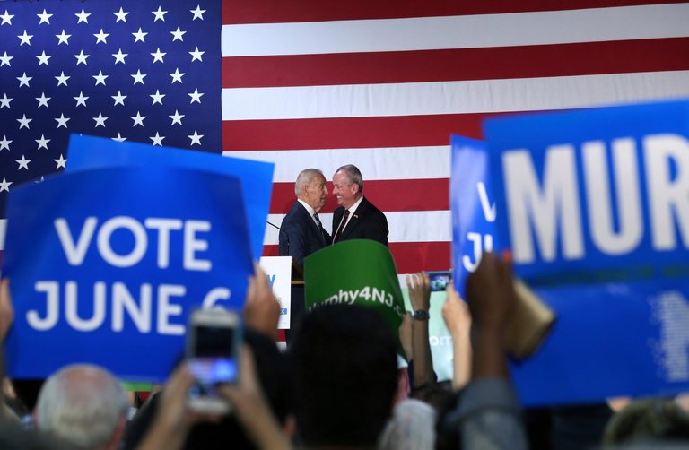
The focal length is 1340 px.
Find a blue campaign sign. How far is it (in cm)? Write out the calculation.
Position in the image: (189, 160)
Edges: (69, 140), (268, 197)
Span in the image = √((268 - 69)² + (197 - 140)²) = 207 px
Actual span ≈ 48.7 cm
Distance = focal length · actual span / span in the image = 1340 · 48.7 / 207 = 315.3 cm
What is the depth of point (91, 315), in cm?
277.7
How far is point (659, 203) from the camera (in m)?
2.581
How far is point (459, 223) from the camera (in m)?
3.129
